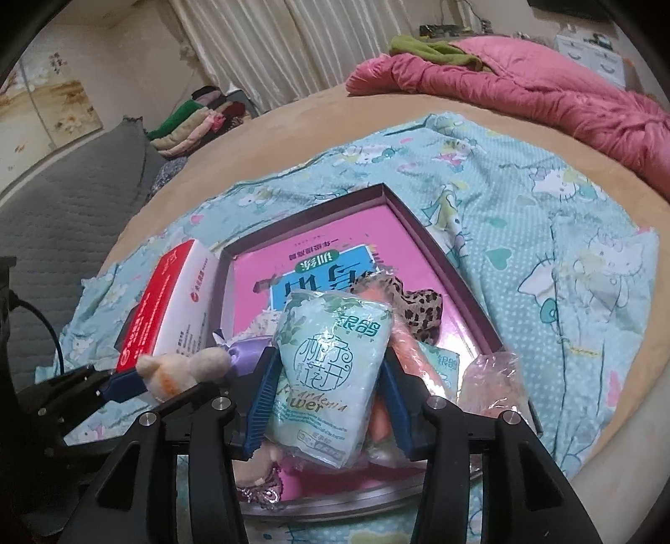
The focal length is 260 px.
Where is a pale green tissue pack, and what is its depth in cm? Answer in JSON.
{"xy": [331, 368], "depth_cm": 10.1}
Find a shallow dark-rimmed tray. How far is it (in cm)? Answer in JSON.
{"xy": [440, 257], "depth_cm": 20.5}
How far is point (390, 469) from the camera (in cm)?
13.4
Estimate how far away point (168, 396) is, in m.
0.11
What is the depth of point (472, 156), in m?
0.31
